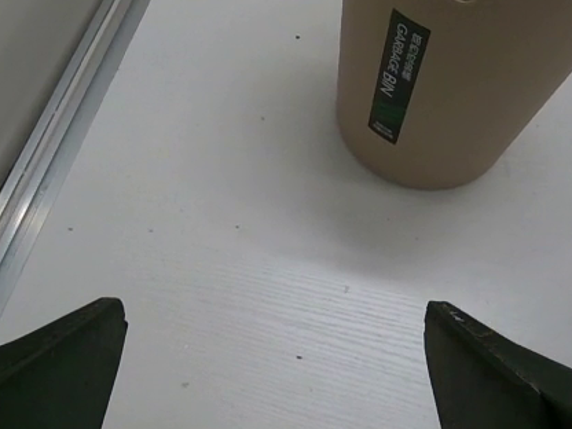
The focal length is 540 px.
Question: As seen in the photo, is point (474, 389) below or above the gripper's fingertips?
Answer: Point (474, 389) appears below the gripper's fingertips in the photo.

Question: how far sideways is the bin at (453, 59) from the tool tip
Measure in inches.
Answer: Should be 3.9 in to the right.

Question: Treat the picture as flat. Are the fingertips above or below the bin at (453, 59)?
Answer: In the picture, the fingertips are below the bin at (453, 59).

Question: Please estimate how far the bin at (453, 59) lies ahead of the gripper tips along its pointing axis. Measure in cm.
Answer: The bin at (453, 59) is 20.4 cm ahead.

